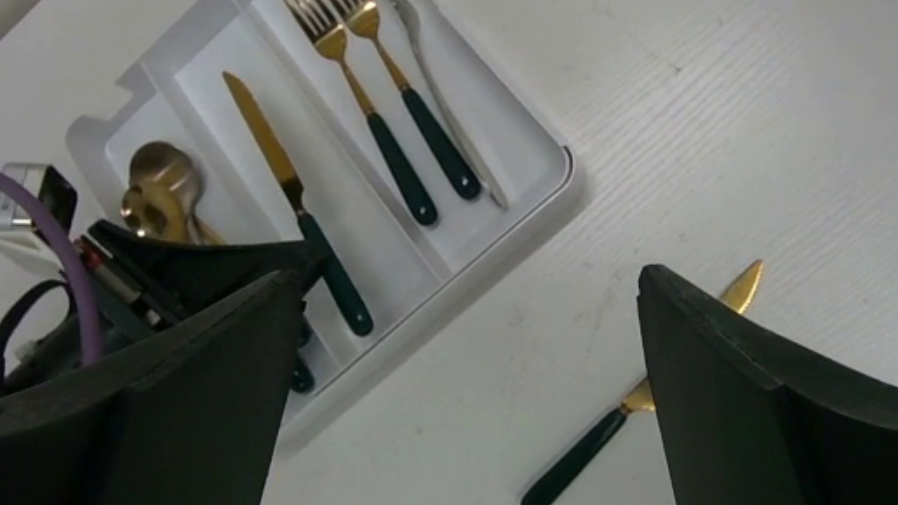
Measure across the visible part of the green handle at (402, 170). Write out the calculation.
Physical size ≈ 8.3 cm
Edge pixels: (373, 111), (430, 224)
Size in pixels = √((430 - 373)² + (224 - 111)²) = 127 px
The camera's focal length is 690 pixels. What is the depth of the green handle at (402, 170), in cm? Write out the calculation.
Distance = focal length × physical size / size in pixels = 690 × 8.3 / 127 = 45.1 cm
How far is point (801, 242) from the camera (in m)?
0.378
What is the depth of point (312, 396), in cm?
43.4
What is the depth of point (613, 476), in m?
0.387
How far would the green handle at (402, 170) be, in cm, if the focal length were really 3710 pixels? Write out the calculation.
Distance = focal length × physical size / size in pixels = 3710 × 8.3 / 127 = 242.5 cm
